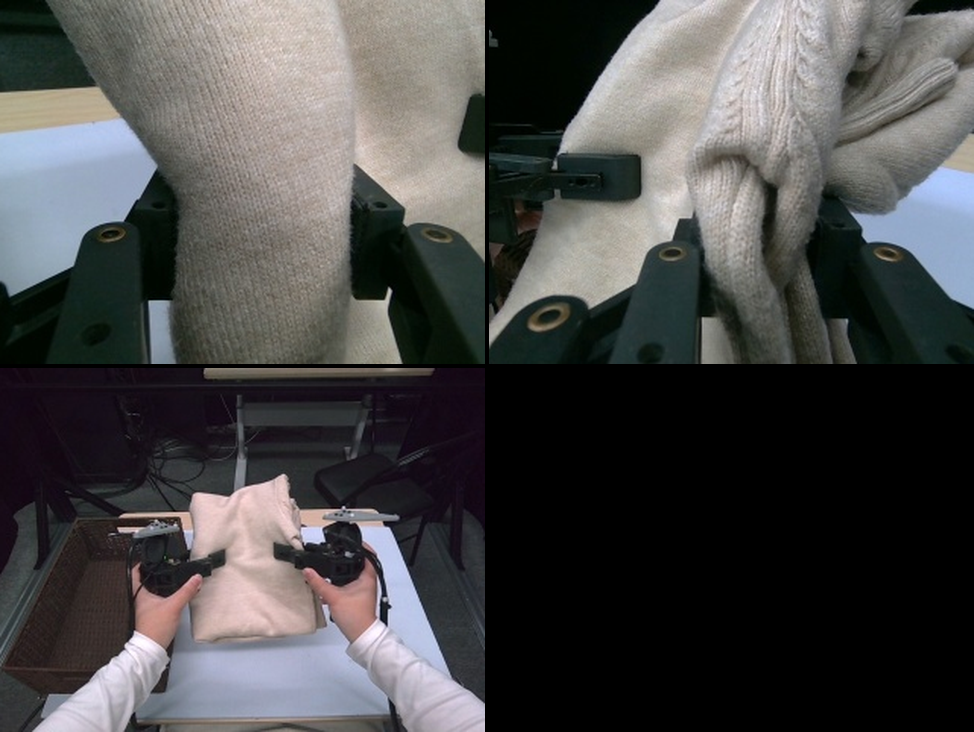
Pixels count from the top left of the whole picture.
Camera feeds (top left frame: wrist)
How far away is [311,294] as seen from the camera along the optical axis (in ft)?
0.247

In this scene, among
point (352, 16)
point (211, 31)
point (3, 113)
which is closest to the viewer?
point (211, 31)

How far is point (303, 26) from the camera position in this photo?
0.247 ft

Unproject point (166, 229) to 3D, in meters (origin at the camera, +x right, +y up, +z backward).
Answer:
(-0.019, -0.012, -0.080)

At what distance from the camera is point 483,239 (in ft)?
0.518

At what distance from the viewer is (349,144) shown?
0.084 m

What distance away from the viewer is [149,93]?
0.072 m

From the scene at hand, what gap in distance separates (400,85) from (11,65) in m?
1.643

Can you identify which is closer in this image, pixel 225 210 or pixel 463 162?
pixel 225 210

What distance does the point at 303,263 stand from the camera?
2.95 inches

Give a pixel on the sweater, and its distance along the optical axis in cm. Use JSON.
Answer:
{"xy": [263, 188], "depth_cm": 7.2}

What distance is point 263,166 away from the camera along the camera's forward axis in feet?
0.236

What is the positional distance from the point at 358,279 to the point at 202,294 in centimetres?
4.0

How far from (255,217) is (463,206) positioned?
0.126 meters

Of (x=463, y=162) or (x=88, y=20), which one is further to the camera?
(x=463, y=162)

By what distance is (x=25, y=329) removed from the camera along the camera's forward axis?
0.060 meters

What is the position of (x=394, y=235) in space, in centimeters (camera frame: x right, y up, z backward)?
(3.7, -1.3, -8.1)
